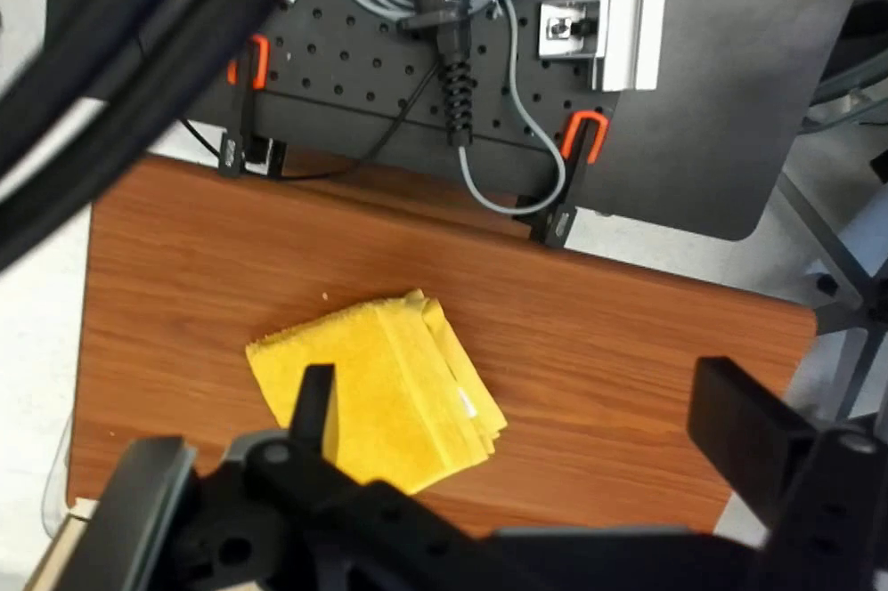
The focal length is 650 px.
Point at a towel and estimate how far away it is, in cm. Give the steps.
Location: (385, 389)
Edge pixels: (339, 310), (422, 490)
Size in the image = √((422 − 339)² + (490 − 310)²) = 198 px
Real size ≈ 17.1 cm
Distance from the camera = focal length × real size ÷ size in the image = 650 × 17.1 ÷ 198 = 56.1 cm
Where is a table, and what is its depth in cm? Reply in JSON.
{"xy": [590, 345], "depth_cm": 55.2}
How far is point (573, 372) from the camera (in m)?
0.561
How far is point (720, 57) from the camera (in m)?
0.514
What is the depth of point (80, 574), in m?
0.086
